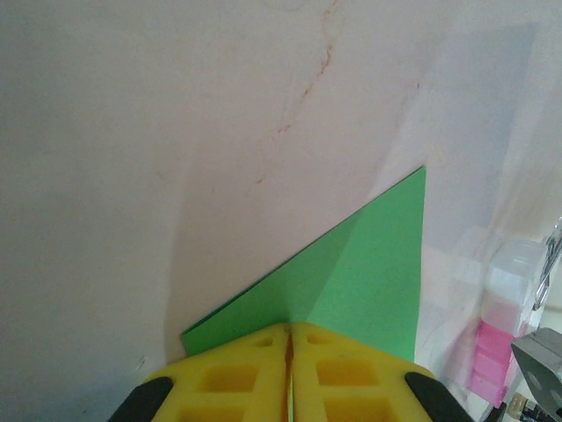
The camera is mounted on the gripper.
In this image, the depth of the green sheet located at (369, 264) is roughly 11 cm.
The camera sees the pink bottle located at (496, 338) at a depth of 25 cm.
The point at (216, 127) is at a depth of 6 cm.
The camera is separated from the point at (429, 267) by 15 cm.
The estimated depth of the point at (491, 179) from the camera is 18 cm.
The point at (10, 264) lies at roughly 5 cm from the camera.
